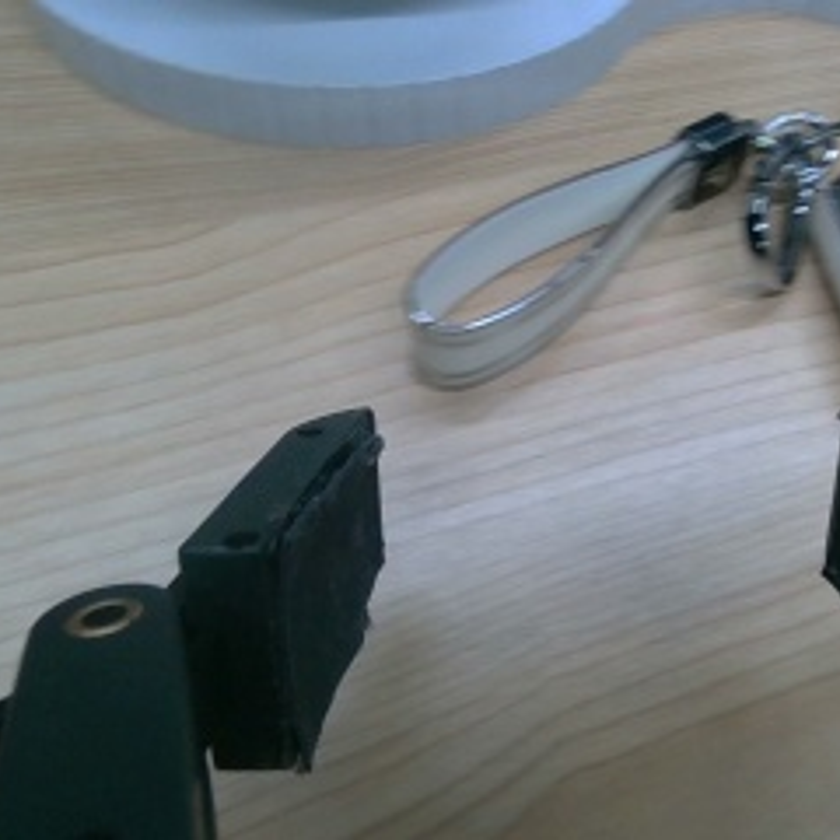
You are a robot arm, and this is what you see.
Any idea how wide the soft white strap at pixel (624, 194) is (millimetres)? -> About 24 mm.
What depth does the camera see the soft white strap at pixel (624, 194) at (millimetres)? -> About 157 mm.
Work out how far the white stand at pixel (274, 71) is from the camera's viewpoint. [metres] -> About 0.161 m.
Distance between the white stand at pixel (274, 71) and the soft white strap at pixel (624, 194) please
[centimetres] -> About 7.9 cm.
